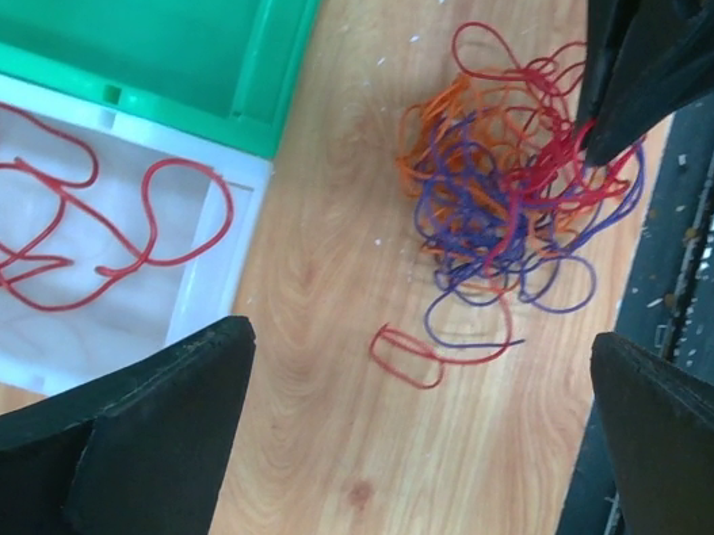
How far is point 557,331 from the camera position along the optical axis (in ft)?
1.034

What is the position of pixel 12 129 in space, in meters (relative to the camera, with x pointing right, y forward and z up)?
(-0.176, 0.321, 0.071)

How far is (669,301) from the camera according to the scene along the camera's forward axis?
32.5cm

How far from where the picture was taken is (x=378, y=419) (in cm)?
32.7

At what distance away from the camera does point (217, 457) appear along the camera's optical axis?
0.132m

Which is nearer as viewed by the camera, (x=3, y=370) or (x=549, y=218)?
(x=3, y=370)

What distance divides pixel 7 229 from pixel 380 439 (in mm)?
228

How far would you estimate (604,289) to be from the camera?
311mm

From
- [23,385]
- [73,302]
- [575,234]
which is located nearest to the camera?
[23,385]

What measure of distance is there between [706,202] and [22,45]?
0.378 meters

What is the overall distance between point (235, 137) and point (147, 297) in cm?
11.2

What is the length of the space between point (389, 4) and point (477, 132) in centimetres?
8.1

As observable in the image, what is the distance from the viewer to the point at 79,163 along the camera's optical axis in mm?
322

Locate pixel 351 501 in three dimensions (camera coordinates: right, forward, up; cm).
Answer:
(-0.2, 33.3, -13.3)

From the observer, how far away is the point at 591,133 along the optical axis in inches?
7.09

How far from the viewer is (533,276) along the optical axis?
0.313 m

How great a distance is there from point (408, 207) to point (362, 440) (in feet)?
0.433

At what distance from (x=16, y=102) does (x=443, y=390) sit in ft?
0.784

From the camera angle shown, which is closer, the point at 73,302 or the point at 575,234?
the point at 575,234

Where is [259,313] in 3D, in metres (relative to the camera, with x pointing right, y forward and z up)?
(-0.052, 0.326, -0.025)

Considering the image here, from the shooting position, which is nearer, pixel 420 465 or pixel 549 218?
pixel 549 218

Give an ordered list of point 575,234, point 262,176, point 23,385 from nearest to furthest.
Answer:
point 23,385 → point 262,176 → point 575,234

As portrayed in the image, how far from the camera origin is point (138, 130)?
24.2cm
